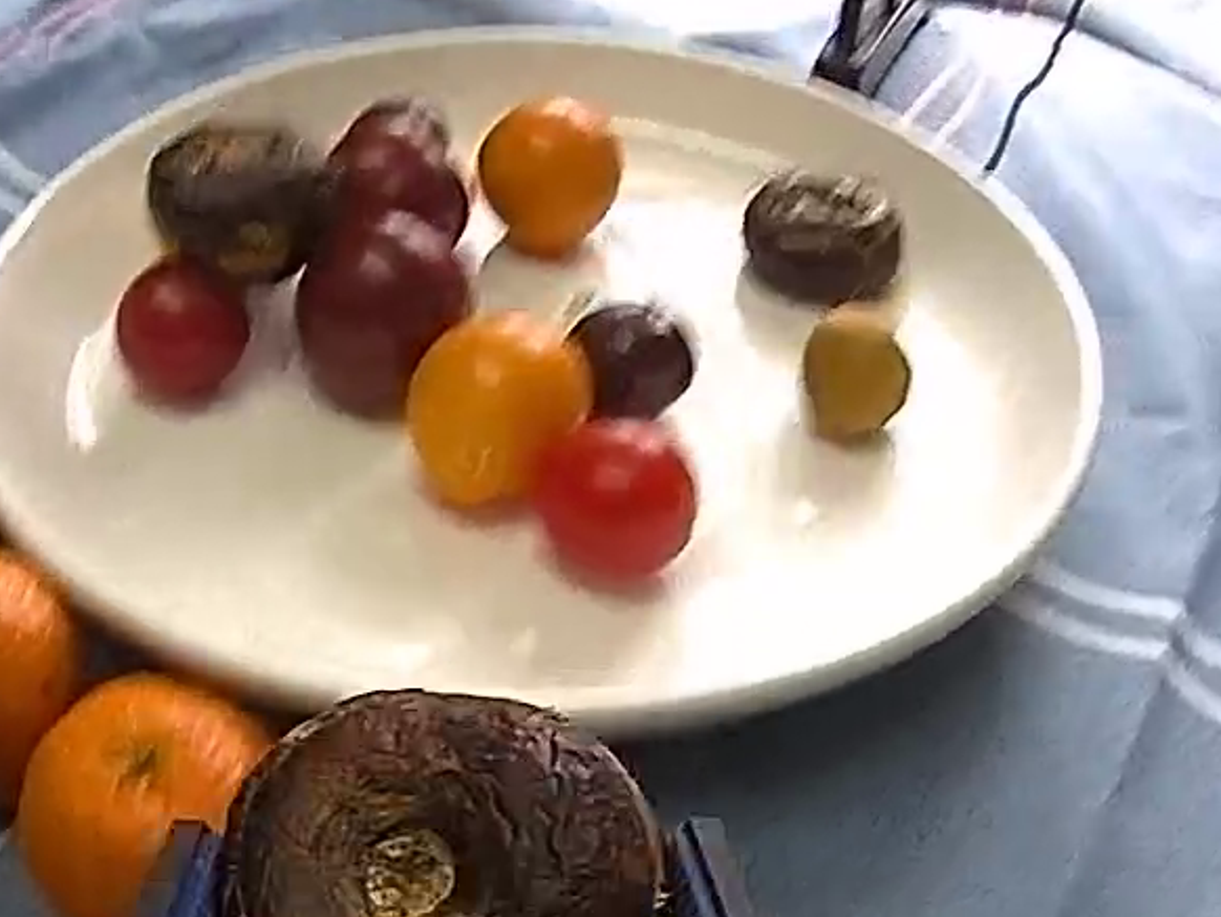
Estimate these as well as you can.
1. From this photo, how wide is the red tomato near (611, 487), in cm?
About 2.9 cm, judging by the image.
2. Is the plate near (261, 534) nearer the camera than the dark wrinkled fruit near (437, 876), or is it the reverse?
The dark wrinkled fruit is closest.
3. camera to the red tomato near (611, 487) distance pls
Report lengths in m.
0.235 m from the camera.
